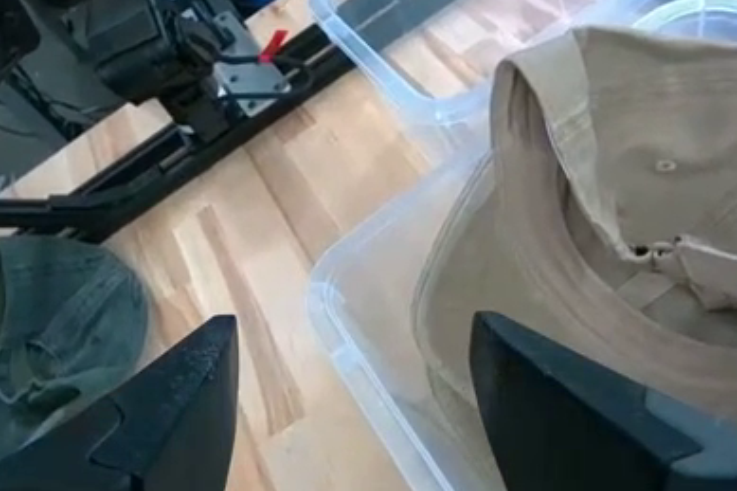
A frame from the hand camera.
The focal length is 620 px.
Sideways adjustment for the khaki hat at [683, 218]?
16.8 centimeters right
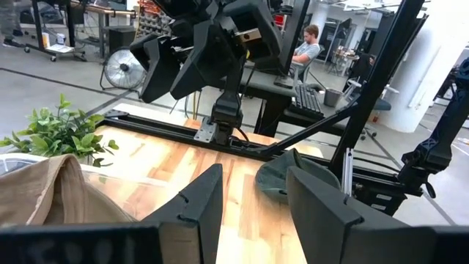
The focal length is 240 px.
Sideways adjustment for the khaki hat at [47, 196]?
23.4 centimeters left
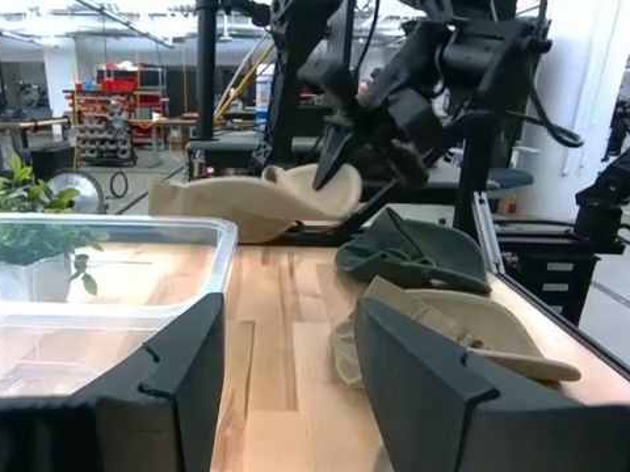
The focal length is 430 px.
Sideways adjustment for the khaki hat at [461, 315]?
19.3 centimeters right
